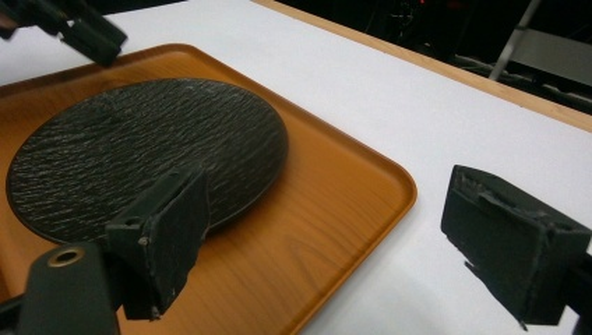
Q1. Where along the depth axis is the tray at (328,231), counting from the camera? Don't guess: give 'none' if it isn't shown.
A1. Maybe 22.5 cm.

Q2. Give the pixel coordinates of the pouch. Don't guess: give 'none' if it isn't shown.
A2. none

